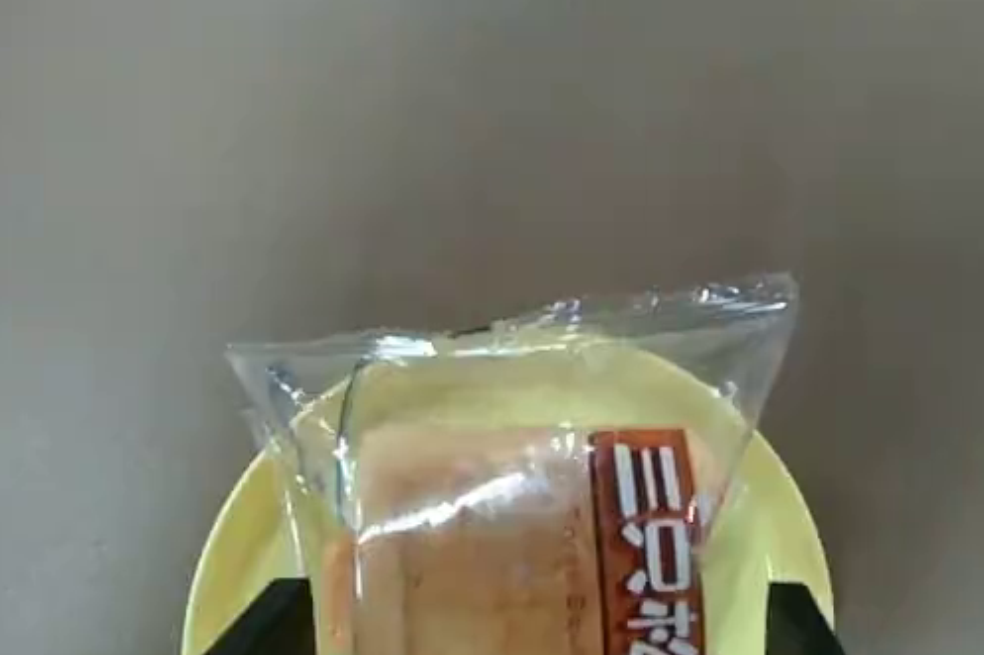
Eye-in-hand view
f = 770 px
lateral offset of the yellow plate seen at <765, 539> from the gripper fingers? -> 6.2cm to the right
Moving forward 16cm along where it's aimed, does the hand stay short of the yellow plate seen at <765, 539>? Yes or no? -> No
